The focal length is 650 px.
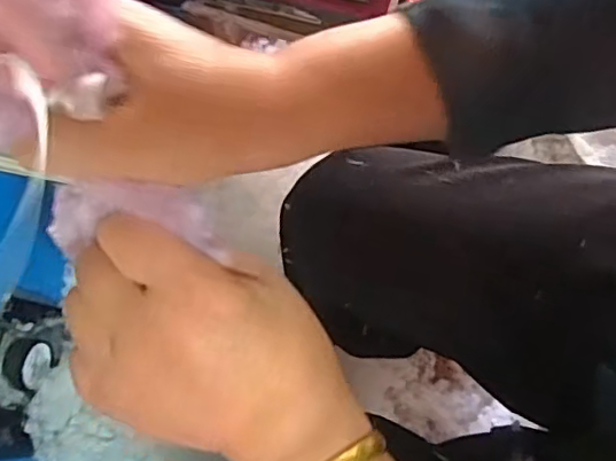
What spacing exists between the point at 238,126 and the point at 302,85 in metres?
0.03

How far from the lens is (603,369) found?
0.32m

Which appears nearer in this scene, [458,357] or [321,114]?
[321,114]

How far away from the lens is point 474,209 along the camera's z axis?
1.435 feet

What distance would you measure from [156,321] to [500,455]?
12.10 inches

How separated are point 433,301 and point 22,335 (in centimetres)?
43.3

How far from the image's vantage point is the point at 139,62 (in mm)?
239

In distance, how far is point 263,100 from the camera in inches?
9.83

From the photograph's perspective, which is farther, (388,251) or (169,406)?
(388,251)

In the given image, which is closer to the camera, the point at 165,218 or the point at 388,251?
the point at 165,218

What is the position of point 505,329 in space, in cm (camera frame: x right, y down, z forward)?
(14.0, 7.0, 45.7)

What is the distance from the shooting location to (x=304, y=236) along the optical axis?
48.9 cm

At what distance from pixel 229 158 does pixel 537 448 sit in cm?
33.3

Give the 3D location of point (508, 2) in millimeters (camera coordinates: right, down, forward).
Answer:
(84, -96, 269)

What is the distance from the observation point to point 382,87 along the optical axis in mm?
272

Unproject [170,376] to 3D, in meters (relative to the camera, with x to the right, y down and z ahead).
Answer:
(-0.052, 0.056, 0.253)

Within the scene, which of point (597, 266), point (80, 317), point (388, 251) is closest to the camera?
point (80, 317)

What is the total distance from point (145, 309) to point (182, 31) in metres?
0.11

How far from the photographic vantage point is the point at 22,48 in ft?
0.76

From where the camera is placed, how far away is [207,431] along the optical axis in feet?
0.87

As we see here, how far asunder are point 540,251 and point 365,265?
0.13 meters

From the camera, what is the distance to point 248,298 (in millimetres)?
255

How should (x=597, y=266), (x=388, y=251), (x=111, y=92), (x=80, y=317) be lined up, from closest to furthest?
(x=111, y=92) < (x=80, y=317) < (x=597, y=266) < (x=388, y=251)
